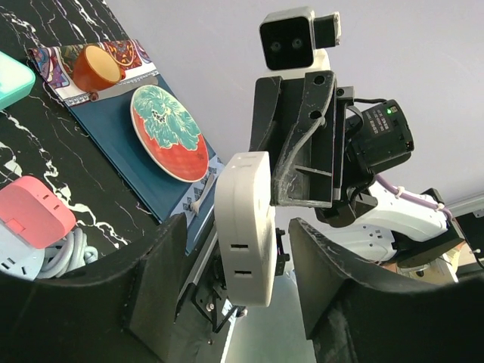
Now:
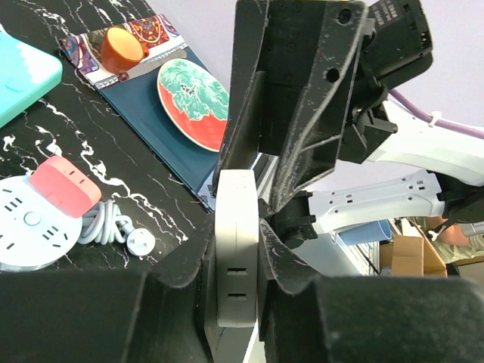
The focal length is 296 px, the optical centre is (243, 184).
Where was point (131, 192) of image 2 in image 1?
[97, 220]
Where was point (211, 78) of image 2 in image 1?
[181, 107]
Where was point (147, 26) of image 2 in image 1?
[121, 48]
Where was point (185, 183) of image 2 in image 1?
[153, 213]
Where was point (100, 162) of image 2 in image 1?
[65, 186]
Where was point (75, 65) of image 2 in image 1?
[44, 78]
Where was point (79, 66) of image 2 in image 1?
[48, 80]
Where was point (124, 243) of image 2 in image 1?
hidden
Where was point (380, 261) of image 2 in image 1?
hidden
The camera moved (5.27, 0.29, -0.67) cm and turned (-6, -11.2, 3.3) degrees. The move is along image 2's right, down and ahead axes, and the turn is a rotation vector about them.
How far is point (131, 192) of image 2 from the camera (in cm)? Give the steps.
In image 1: (97, 220)
Lens distortion: small
Corrected for the turn = (97, 220) rotated by (6, 11.2, -3.3) degrees = (165, 193)
Shift in x = 165 - 131 = 34 px
Pixels from centre = 165 - 243 = -78 px
Depth = (focal length * move right - pixels from centre * move ahead) / shift = (296 * 5.27 - (-78) * (-0.67)) / 34 = (1559.92 - 52.26) / 34 = 1507.66 / 34 = 44.3 cm
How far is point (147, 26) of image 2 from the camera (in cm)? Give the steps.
In image 1: (121, 48)
Lens distortion: small
Corrected for the turn = (121, 48) rotated by (6, 11.2, -3.3) degrees = (172, 24)
Shift in x = 172 - 147 = 25 px
Pixels from centre = 172 - 243 = -71 px
Depth = (focal length * move right - pixels from centre * move ahead) / shift = (296 * 5.27 - (-71) * (-0.67)) / 25 = (1559.92 - 47.57) / 25 = 1512.35 / 25 = 60.5 cm
